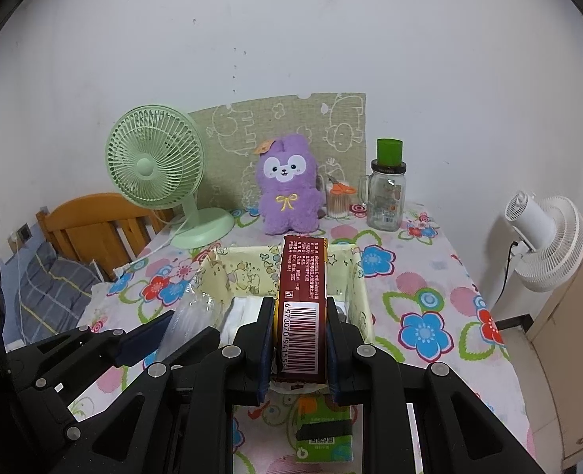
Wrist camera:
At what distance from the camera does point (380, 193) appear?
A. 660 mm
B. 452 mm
B
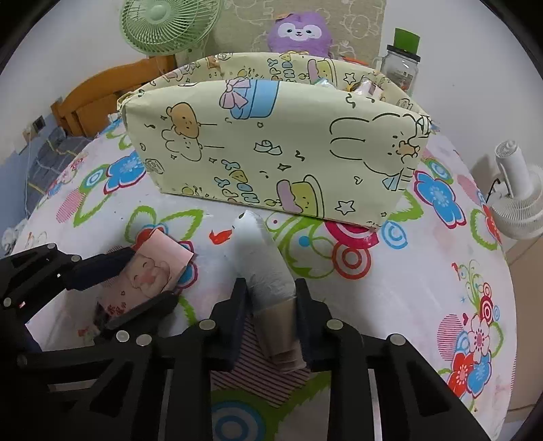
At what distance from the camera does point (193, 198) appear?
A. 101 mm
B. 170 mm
B
